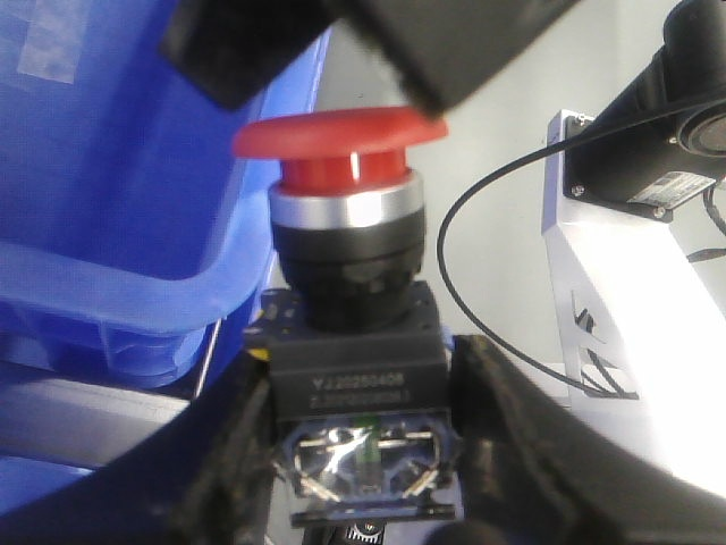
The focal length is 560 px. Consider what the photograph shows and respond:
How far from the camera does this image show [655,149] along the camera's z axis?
1.166ft

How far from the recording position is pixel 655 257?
442 mm

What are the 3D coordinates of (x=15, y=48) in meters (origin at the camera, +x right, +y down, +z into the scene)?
(-0.200, -0.115, 0.324)

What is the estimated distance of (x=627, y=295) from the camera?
0.44 meters

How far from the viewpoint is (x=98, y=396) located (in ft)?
0.92

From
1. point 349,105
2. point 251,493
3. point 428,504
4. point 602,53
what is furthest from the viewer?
point 602,53

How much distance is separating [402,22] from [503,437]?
0.06 metres

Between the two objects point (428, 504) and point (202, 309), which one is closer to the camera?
point (428, 504)

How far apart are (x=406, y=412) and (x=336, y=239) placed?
0.124 feet

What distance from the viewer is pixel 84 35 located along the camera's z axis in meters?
0.34

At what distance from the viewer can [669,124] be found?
1.074ft

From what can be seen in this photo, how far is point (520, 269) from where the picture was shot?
4.164 ft

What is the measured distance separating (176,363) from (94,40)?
211mm

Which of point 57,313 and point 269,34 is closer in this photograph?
point 269,34

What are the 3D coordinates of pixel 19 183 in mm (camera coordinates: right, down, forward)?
(-184, -36, 303)

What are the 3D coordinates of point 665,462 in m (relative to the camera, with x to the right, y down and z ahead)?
(0.231, 0.163, 0.433)

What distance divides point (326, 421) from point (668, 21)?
28.2cm

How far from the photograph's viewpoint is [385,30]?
7.9 centimetres

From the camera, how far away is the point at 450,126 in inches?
54.44

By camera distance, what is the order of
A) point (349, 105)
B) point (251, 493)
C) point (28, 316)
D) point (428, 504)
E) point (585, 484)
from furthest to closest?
1. point (349, 105)
2. point (28, 316)
3. point (428, 504)
4. point (251, 493)
5. point (585, 484)

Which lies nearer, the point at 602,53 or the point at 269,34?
the point at 269,34

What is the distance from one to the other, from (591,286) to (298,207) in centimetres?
39.1

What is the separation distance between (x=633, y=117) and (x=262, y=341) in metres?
0.30
